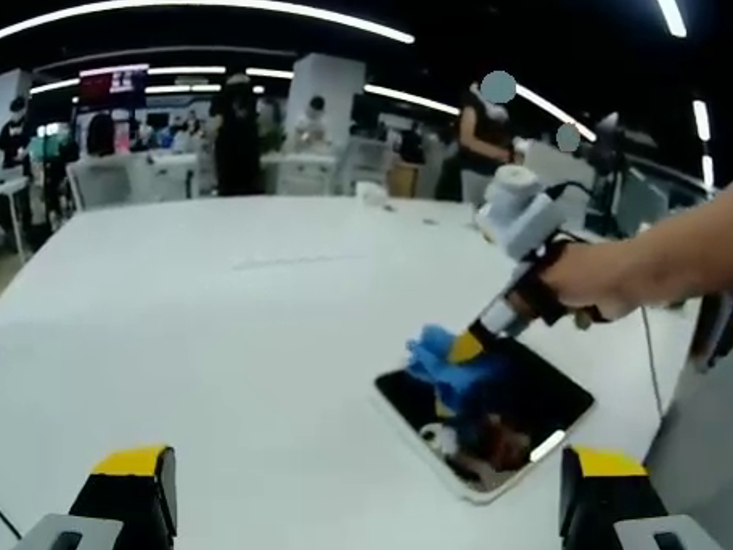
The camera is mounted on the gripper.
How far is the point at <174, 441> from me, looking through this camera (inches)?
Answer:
Looks like 8.6 in.
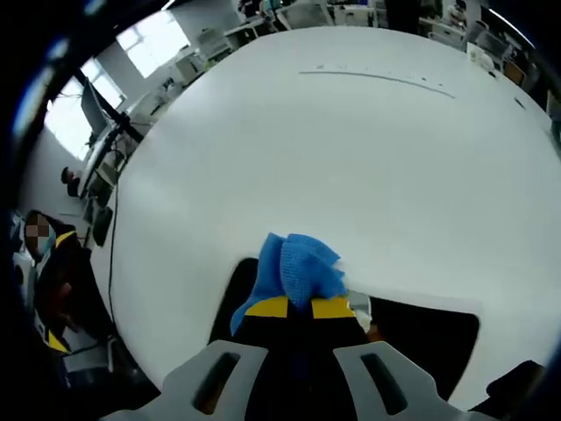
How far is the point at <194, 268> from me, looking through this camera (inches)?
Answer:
Looks like 6.6 in.
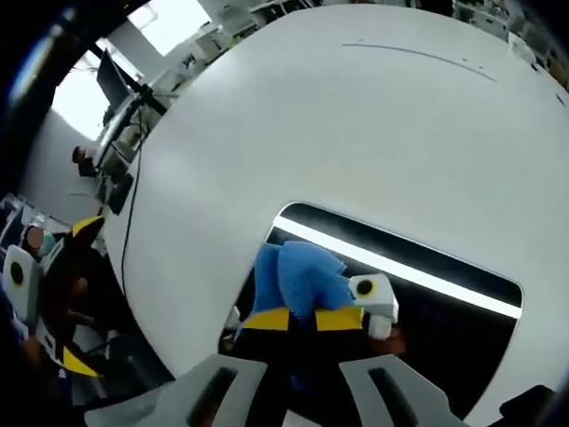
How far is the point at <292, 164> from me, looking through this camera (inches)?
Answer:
Looks like 7.2 in.
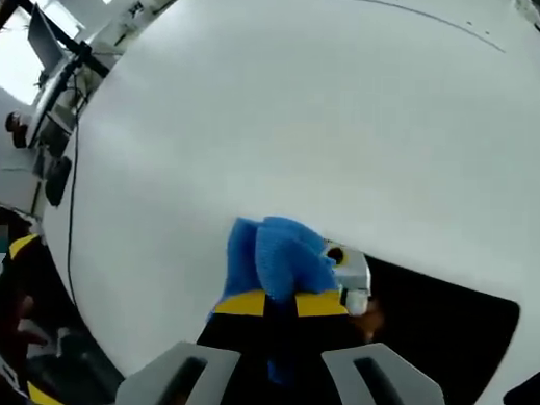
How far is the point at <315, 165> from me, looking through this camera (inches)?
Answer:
Looks like 6.0 in.
